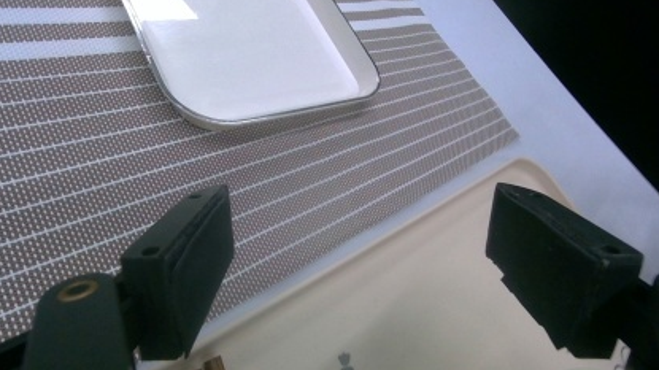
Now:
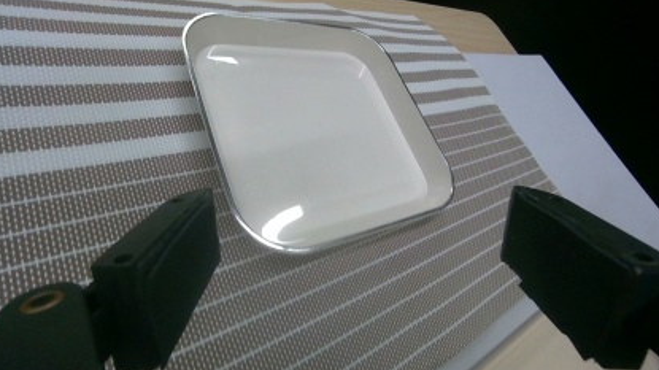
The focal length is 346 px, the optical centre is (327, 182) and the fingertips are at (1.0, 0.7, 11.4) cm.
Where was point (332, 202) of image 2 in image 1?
[262, 94]
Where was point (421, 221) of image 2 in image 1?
[352, 113]
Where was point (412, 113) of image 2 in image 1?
[343, 29]
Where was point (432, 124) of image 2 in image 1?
[364, 38]
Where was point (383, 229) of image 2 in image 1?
[309, 111]
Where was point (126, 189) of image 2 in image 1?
[62, 80]
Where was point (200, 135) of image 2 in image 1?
[132, 39]
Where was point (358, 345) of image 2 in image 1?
[290, 206]
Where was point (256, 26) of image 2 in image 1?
out of view
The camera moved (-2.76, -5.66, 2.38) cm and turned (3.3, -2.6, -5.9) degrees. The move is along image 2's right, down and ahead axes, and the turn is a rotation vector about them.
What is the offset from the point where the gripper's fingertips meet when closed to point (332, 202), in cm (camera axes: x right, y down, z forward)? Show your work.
Same point in image 1: (262, 94)
Lens distortion: small
Without the rotation = (262, 94) rotated by (-3.3, 2.6, 5.9) degrees = (287, 110)
Parallax in y = 110 - 202 = -92 px
Pixels from centre = 110 - 182 = -72 px
Depth = (focal length · move down - pixels from centre · move ahead) / parallax = (346 · (-5.66) - (-72) · 2.38) / (-92) = (-1958.36 - (-171.36)) / (-92) = -1787 / (-92) = 19.4 cm
Right of the camera = (x - centre x) · depth / focal length = (332 - 327) · 19.4 / 346 = 0.3 cm
Down from the camera = (y - centre y) · depth / focal length = (202 - 182) · 19.4 / 346 = 1.1 cm
From the fingertips = (right, down, depth) - fingertips = (0.3, 1.1, 19.4) - (1.0, 0.7, 11.4) = (-0.7, 0.4, 8.0) cm
Between the fingers? no
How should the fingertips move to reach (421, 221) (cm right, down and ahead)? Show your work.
Same point in image 1: (352, 113)
Lens distortion: small
Without the rotation = (352, 113) rotated by (-3.3, 2.6, 5.9) degrees = (373, 137)
Parallax in y = 137 - 221 = -84 px
Pixels from centre = 137 - 182 = -45 px
Depth = (focal length · move down - pixels from centre · move ahead) / parallax = (346 · (-5.66) - (-45) · 2.38) / (-84) = (-1958.36 - (-107.1)) / (-84) = -1851.26 / (-84) = 22.0 cm
Right of the camera = (x - centre x) · depth / focal length = (421 - 327) · 22.0 / 346 = 6.0 cm
Down from the camera = (y - centre y) · depth / focal length = (221 - 182) · 22.0 / 346 = 2.5 cm
From the fingertips = (right, down, depth) - fingertips = (6.0, 2.5, 22.0) - (1.0, 0.7, 11.4) = (5.0, 1.8, 10.6) cm
Between the fingers? no
